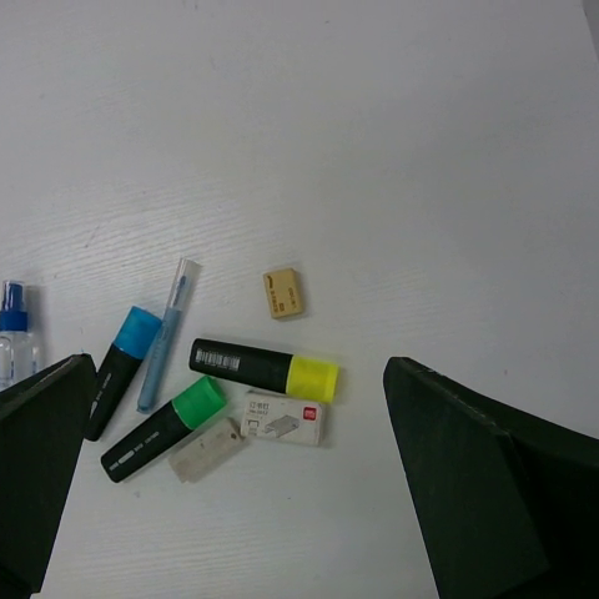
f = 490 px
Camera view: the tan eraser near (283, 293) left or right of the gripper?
Right, no doubt.
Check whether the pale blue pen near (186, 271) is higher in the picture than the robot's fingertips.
Yes.
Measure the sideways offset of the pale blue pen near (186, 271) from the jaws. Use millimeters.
Maybe 39 millimeters to the left.
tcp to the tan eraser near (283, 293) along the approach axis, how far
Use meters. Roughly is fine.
The tan eraser near (283, 293): 0.14 meters.
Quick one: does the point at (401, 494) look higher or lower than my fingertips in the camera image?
The point at (401, 494) is lower in the camera image.
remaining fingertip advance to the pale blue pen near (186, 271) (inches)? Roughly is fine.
7 inches forward.
